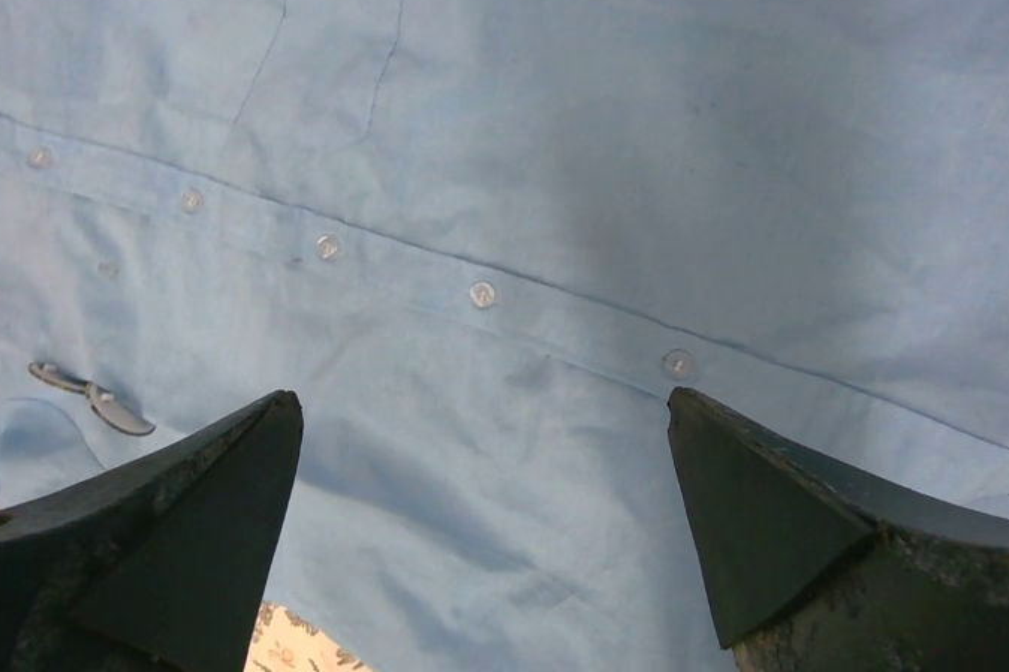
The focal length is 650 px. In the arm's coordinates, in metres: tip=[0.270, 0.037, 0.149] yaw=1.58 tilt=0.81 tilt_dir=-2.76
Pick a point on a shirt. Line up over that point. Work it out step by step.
Shirt: pixel (473, 193)
Going straight down, the gripper lands at: (605, 321)
Error right in the image ≈ -0.060 m
Error up in the image ≈ 0.057 m
Image right, in the arm's axes = (cos(yaw), sin(yaw)) = (cos(1.58), sin(1.58)) = (-0.009, 1.000)
Image up, in the arm's axes = (-sin(yaw), cos(yaw)) = (-1.000, -0.009)
Move = error right × image right + error up × image up = -0.060 × (-0.009, 1.000) + 0.057 × (-1.000, -0.009) = (-0.056, -0.061) m
Goal = tip + move = (0.270, 0.037) + (-0.056, -0.061) = (0.214, -0.024) m
Distance to move = √((-0.056)² + (-0.061)²) = 0.083 m
Already lined up (within 0.02 m)? 0.083 ≥ 0.02, so no
